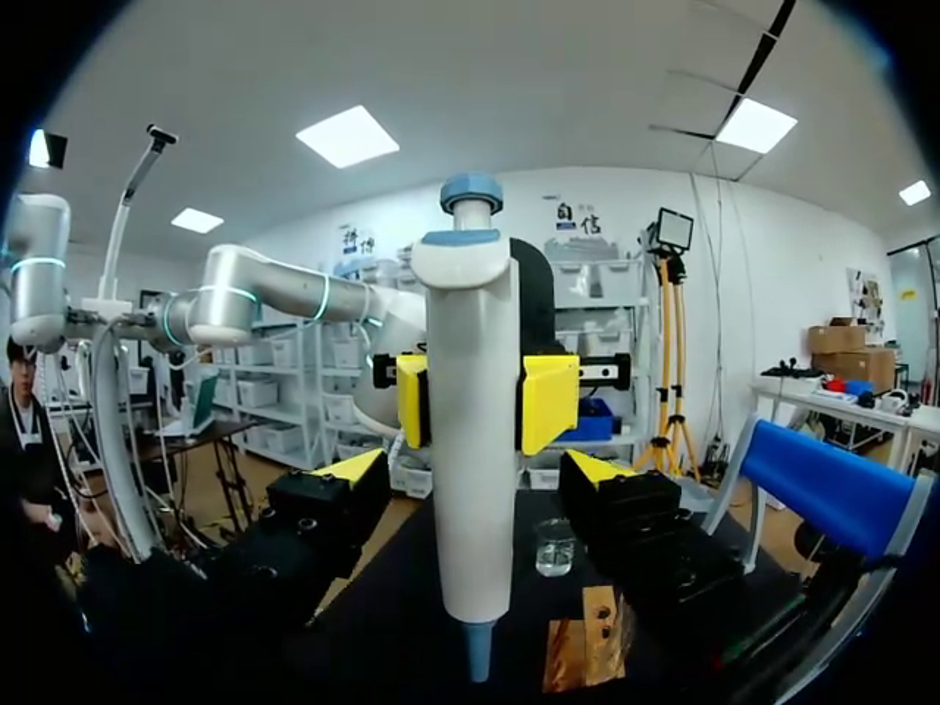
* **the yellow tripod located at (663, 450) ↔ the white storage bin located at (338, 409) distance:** 220 cm.
